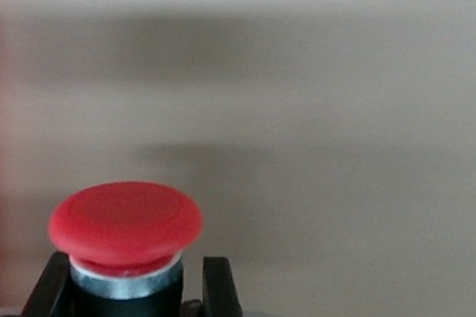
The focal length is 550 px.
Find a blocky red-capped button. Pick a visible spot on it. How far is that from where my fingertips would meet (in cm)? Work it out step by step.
Where the fingertips would meet: at (139, 285), depth ≈ 16.4 cm
Blocky red-capped button: at (117, 227), depth ≈ 13.9 cm
Ahead = object depth - fingertip depth = 13.9 - 16.4 = -2.5 cm
Right of the fingertips ≈ -0.4 cm
Down from the fingertips ≈ -2.4 cm
Distance = √(ahead² + right² + down²) = √((-2.5)² + (-0.4)² + (-2.4)²) = 3.5 cm
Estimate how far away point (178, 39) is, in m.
0.223
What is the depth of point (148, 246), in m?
0.135
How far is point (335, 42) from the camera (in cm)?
22.3
